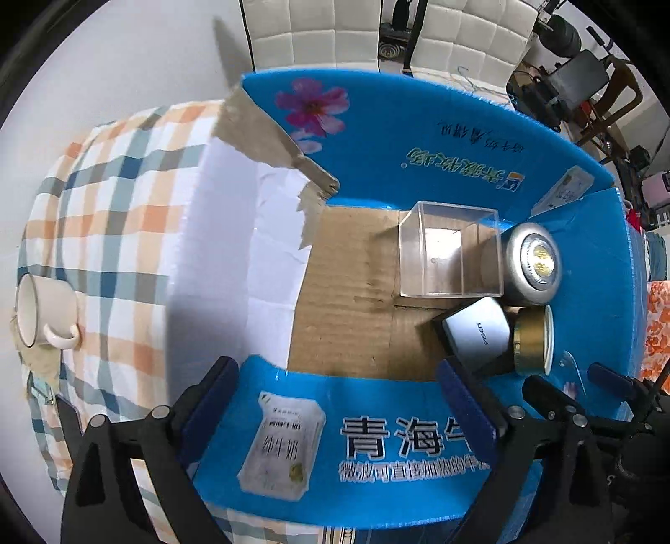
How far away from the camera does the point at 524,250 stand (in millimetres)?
154

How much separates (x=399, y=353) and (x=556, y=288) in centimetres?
14.6

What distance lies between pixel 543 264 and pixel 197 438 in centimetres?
23.4

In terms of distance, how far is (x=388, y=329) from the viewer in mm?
205

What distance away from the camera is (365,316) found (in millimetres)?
205

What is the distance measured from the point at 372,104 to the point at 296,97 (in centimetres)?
4.6

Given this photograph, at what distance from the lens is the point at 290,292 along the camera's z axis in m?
0.198

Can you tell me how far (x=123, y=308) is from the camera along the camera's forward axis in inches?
7.77

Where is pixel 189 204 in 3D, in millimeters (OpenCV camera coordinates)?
(-70, -38, 103)

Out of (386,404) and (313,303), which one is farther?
(313,303)

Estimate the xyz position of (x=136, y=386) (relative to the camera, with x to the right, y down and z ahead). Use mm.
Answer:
(-209, 106, 191)

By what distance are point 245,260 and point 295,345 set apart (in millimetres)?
81

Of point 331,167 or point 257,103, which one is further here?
point 331,167

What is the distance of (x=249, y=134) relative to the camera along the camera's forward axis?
0.131m

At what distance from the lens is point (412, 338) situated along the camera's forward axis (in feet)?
0.670

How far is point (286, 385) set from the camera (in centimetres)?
17.9

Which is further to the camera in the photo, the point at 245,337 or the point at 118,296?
the point at 118,296
